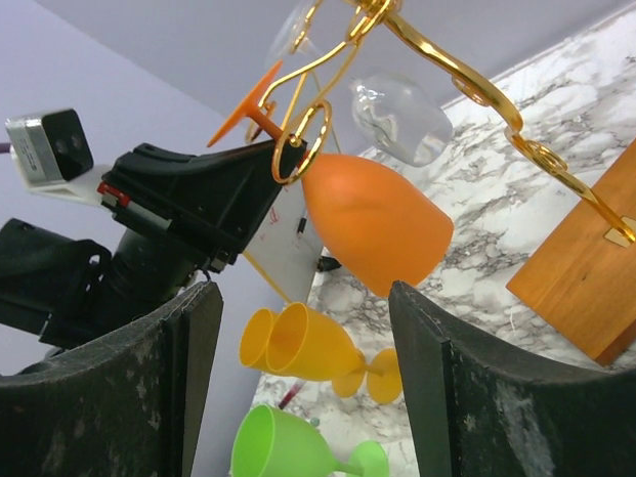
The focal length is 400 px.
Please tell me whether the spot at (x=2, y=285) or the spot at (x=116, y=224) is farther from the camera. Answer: the spot at (x=116, y=224)
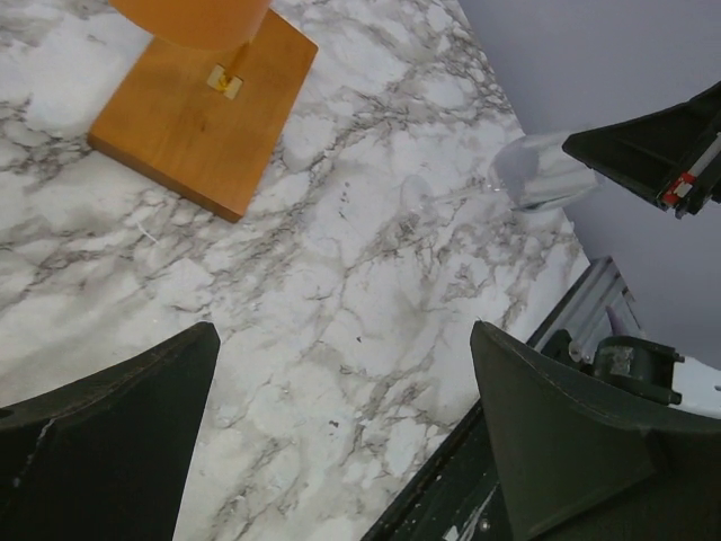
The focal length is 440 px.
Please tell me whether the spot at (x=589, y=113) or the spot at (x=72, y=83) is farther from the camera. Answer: the spot at (x=589, y=113)
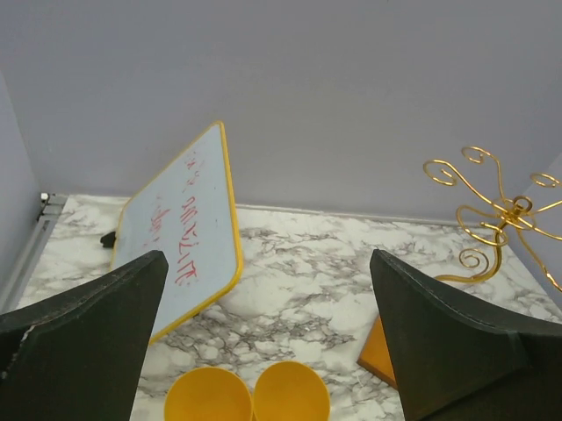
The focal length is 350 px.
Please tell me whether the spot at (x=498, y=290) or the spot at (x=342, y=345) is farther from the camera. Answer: the spot at (x=498, y=290)
